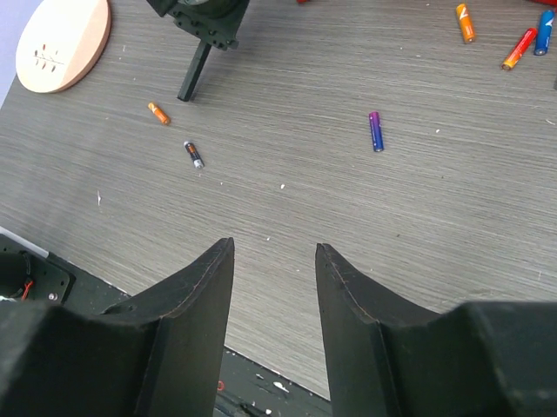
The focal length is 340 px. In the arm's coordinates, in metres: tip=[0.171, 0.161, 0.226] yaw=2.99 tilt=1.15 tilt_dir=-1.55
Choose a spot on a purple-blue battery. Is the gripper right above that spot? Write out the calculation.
Purple-blue battery: pixel (374, 116)
Going straight down, the gripper lands at: (353, 273)
Gap right in the picture ≈ 0.032 m
Gap up in the picture ≈ 0.162 m
Picture right, in the arm's axes = (cos(yaw), sin(yaw)) = (cos(2.99), sin(2.99)) = (-0.989, 0.151)
Picture up, in the arm's axes = (-sin(yaw), cos(yaw)) = (-0.151, -0.989)
Move = gap right × picture right + gap up × picture up = 0.032 × (-0.989, 0.151) + 0.162 × (-0.151, -0.989) = (-0.056, -0.155) m
Target = tip + move = (0.171, 0.161) + (-0.056, -0.155) = (0.115, 0.006) m
Distance to move = √((-0.056)² + (-0.155)²) = 0.165 m
Lined up (within 0.02 m)? 0.165 ≥ 0.02, so no
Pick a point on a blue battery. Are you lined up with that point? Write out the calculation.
Blue battery: pixel (544, 29)
Going straight down, the gripper lands at: (353, 273)
Gap right in the picture ≈ 0.192 m
Gap up in the picture ≈ 0.222 m
Picture right, in the arm's axes = (cos(yaw), sin(yaw)) = (cos(2.99), sin(2.99)) = (-0.989, 0.151)
Picture up, in the arm's axes = (-sin(yaw), cos(yaw)) = (-0.151, -0.989)
Move = gap right × picture right + gap up × picture up = 0.192 × (-0.989, 0.151) + 0.222 × (-0.151, -0.989) = (-0.223, -0.191) m
Target = tip + move = (0.171, 0.161) + (-0.223, -0.191) = (-0.052, -0.030) m
Distance to move = √((-0.223)² + (-0.191)²) = 0.294 m
Lined up (within 0.02 m)? 0.294 ≥ 0.02, so no
